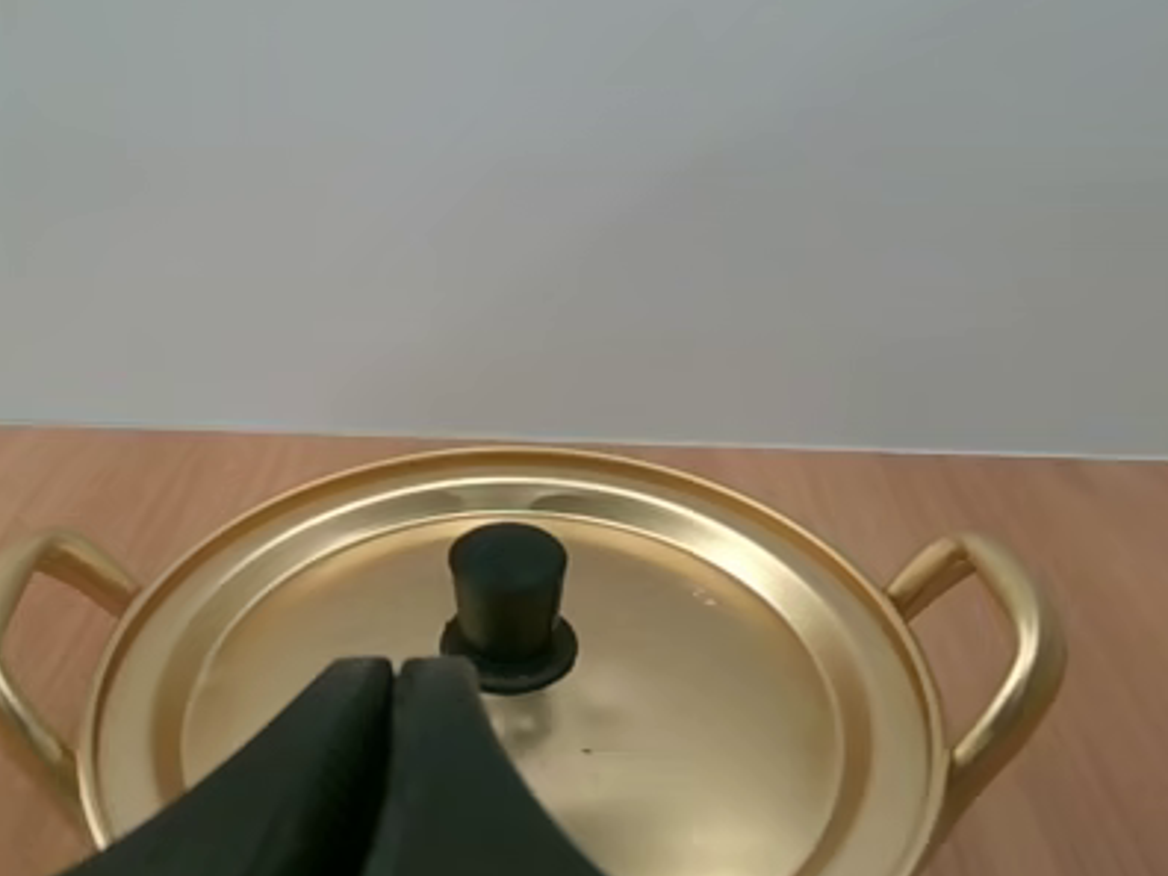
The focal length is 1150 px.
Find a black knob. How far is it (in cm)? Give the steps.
Pixel: (505, 591)
Edge pixels: (508, 523), (508, 694)
Apparent span = 694 − 523 = 171 px
Real span ≈ 3.3 cm
Distance = focal length × real span ÷ apparent span = 1150 × 3.3 ÷ 171 = 22.2 cm
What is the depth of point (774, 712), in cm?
22.6
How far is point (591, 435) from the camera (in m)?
0.445
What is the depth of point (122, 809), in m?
0.195
